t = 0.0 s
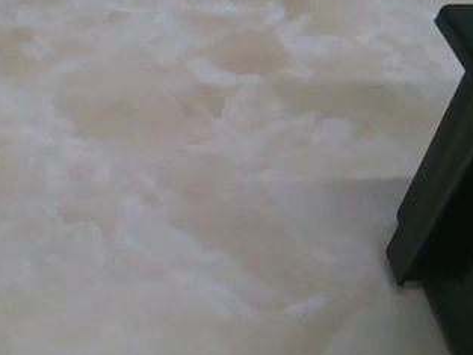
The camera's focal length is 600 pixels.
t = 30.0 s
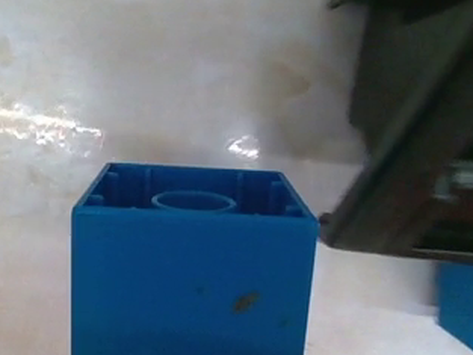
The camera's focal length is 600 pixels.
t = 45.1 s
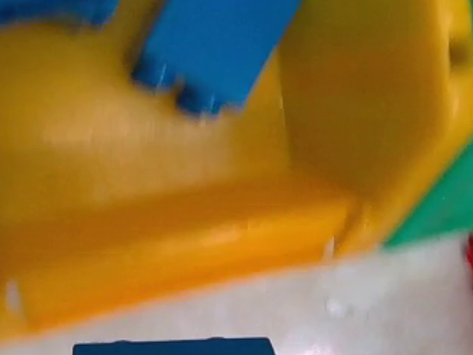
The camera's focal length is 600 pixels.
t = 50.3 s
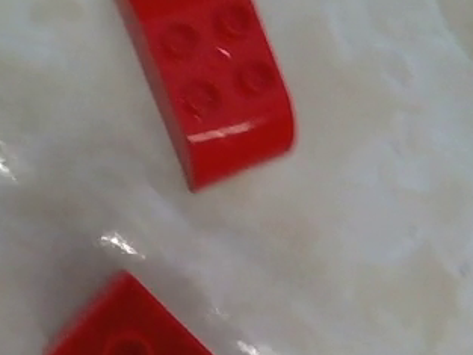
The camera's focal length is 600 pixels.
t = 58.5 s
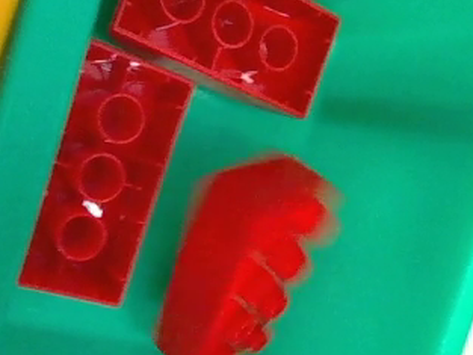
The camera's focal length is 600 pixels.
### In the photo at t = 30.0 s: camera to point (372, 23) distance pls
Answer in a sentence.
From where the picture was taken, point (372, 23) is about 14.0 cm away.

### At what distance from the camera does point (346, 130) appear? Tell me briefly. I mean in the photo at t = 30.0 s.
Point (346, 130) appears at a camera distance of 14.6 cm.

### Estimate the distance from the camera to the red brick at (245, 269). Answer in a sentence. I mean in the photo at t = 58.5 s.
The estimated depth of the red brick at (245, 269) from the camera is 15.2 cm.

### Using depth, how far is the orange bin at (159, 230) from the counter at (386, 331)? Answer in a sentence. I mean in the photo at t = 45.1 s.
In the real scene, the orange bin at (159, 230) and the counter at (386, 331) are separated by 11.5 cm, point to point.

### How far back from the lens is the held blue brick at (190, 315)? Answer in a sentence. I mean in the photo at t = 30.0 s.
Measured from the camera, the held blue brick at (190, 315) is 7.9 cm away.

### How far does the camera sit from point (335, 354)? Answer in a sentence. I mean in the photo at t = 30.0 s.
Relative to the camera, point (335, 354) sits at a depth of 15.1 cm.

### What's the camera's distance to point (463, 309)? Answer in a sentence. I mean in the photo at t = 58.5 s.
Seen from the camera, point (463, 309) lies at a depth of 14.5 cm.

